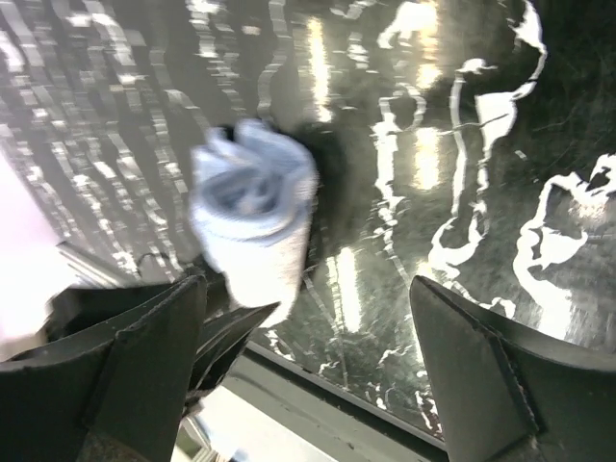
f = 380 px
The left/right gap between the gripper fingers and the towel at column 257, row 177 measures 3 centimeters to the left.
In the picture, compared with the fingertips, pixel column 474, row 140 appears higher.
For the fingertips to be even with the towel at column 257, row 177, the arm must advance 8 centimeters.
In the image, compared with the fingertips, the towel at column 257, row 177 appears higher.
